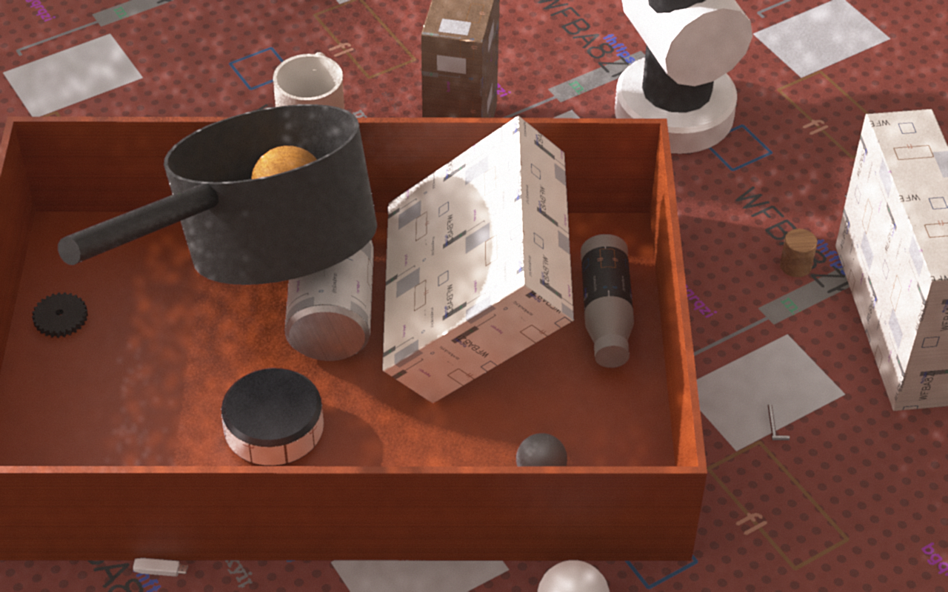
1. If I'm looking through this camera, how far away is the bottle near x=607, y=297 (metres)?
1.61
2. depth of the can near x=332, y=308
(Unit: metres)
1.56
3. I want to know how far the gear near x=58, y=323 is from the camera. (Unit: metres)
1.63
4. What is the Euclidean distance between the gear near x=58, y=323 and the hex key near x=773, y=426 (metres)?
0.64
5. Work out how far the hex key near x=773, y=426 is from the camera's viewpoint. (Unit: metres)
1.57
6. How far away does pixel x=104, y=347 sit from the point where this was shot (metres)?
1.62
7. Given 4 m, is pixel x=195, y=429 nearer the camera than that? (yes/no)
yes
